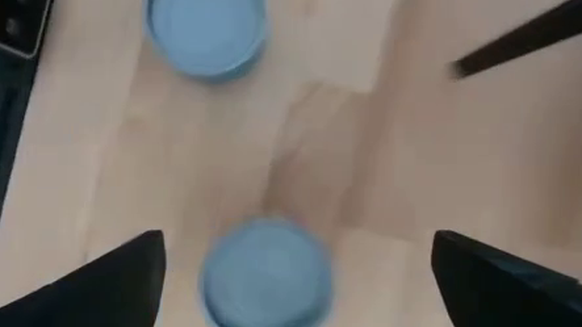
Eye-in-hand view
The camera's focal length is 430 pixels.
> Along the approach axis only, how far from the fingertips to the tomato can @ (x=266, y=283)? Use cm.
8.0 cm
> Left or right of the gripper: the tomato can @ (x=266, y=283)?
Left
